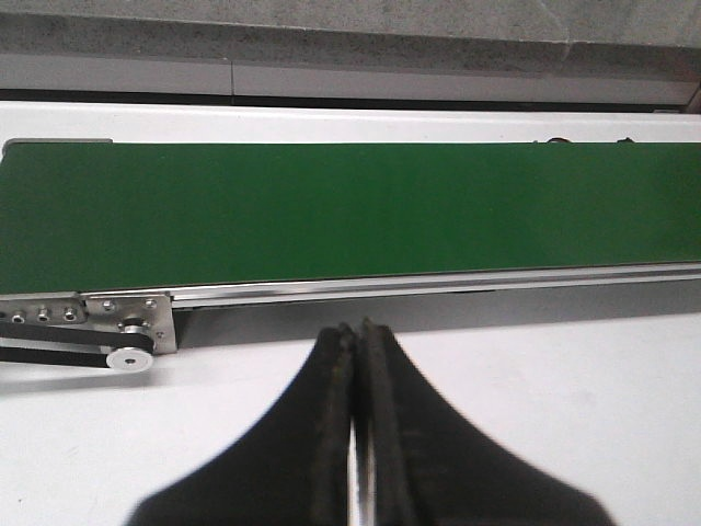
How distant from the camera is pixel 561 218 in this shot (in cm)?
42.9

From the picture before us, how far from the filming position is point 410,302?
445mm

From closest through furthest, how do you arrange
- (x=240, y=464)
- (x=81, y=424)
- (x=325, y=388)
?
(x=240, y=464) < (x=325, y=388) < (x=81, y=424)

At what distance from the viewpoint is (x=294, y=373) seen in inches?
15.31

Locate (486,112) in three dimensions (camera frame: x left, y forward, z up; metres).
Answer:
(-0.164, 0.654, 0.153)

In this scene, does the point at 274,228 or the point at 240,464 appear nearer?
the point at 240,464

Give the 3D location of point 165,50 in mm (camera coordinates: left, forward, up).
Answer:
(188, 548, 190)

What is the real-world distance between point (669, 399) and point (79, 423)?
41.6 cm

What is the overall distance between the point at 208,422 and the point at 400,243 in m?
0.178

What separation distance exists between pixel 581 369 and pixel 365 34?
1.248 feet

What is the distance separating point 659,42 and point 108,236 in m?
0.623

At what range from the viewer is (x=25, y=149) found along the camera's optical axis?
0.415m

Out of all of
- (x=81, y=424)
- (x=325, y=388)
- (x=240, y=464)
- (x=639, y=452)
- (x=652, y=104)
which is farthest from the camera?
(x=652, y=104)

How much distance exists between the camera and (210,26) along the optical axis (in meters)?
0.532

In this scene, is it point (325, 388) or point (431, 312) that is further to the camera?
point (431, 312)

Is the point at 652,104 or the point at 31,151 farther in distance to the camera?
the point at 652,104

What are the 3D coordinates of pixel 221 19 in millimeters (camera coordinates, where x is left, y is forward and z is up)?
(129, 537, 218)

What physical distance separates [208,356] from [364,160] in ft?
0.659

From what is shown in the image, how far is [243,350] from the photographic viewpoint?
396 mm

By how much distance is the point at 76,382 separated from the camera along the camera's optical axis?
0.364m

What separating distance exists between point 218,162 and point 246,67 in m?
0.189

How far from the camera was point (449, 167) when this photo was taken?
18.15 inches

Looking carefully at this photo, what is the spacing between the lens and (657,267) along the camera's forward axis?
406 millimetres
